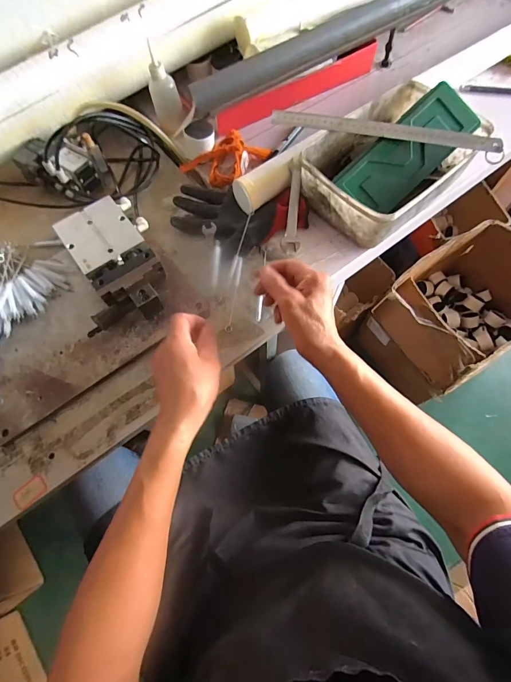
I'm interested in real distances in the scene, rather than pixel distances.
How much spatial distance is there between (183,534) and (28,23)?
2.806 ft

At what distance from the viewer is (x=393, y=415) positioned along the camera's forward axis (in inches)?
14.26

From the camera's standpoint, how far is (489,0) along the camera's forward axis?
79.1 centimetres

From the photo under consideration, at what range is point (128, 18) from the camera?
56.6 cm

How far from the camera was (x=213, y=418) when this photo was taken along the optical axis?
1132 mm

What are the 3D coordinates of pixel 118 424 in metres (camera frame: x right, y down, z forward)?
(-0.177, 0.108, 0.435)

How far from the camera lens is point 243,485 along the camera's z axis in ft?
1.830

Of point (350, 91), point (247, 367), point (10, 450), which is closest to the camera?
point (10, 450)

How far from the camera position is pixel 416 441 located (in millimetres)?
353

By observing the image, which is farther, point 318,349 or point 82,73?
point 82,73

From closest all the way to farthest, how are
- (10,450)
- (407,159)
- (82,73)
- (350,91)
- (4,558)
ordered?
(10,450), (407,159), (82,73), (350,91), (4,558)

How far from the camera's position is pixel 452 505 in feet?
1.133

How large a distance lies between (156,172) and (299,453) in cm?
54.2

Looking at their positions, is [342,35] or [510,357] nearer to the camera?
[342,35]

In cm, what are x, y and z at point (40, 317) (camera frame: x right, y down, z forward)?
(-30.9, -3.3, 48.7)

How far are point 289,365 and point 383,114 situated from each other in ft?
1.483

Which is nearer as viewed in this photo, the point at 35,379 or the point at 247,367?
the point at 35,379

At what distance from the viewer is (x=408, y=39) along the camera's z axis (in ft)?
2.439

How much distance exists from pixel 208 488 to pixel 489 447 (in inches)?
39.15

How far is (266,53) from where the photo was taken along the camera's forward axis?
22.76 inches

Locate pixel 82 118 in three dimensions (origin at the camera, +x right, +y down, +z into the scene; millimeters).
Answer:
(-262, -336, 511)

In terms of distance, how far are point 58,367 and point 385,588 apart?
17.79 inches

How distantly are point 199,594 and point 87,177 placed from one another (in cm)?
64.4
